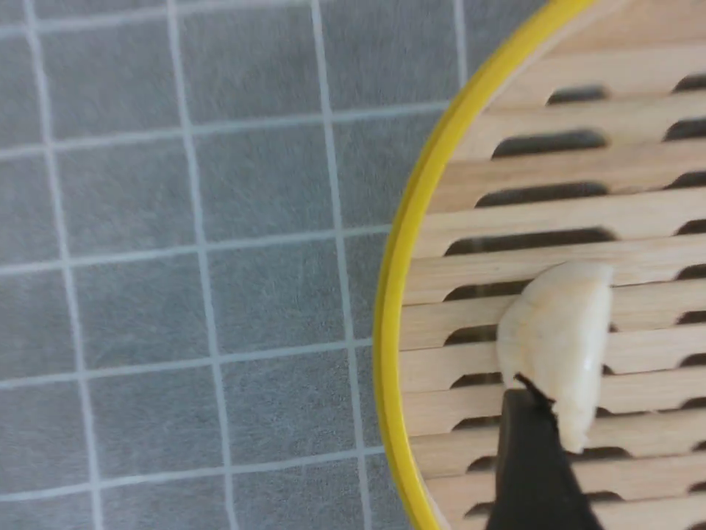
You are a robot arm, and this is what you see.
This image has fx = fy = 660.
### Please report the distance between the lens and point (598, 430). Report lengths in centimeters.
Around 19.5cm

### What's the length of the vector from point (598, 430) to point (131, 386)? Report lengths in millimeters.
Around 150mm

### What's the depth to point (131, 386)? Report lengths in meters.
Around 0.226m

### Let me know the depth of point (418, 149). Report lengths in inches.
Around 8.3in

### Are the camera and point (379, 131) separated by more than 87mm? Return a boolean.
True

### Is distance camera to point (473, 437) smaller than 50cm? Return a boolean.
True

